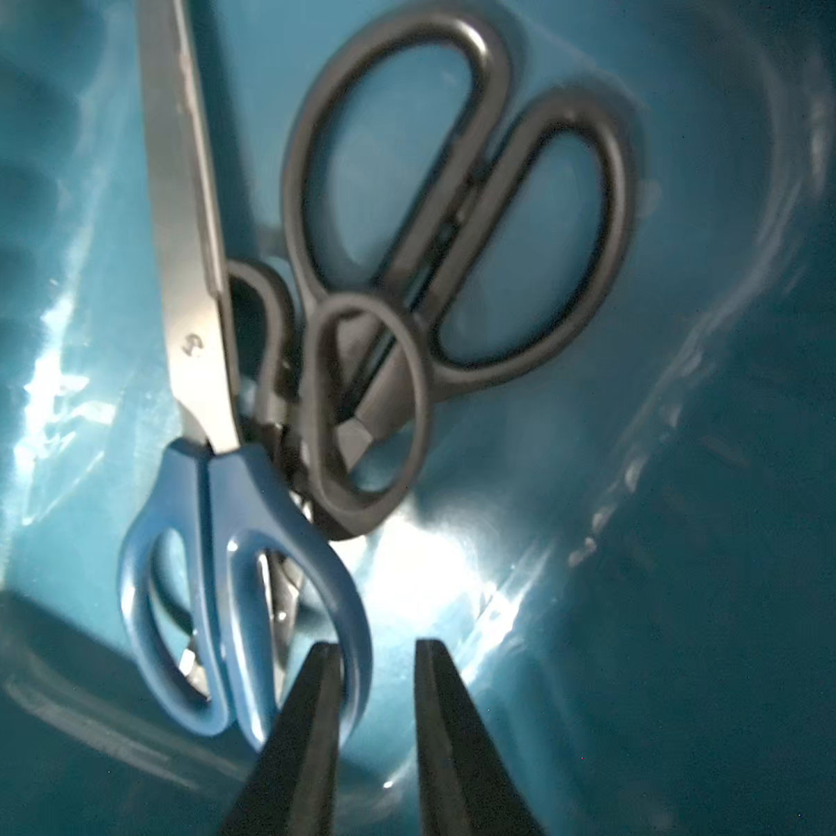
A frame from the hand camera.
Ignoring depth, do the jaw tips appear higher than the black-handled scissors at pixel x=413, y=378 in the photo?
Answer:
No.
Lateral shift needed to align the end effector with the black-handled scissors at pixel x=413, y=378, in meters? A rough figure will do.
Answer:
Right: 0.01 m.
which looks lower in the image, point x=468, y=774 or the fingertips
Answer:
Point x=468, y=774.
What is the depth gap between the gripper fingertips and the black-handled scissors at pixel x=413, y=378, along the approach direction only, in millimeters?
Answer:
Roughly 25 mm.
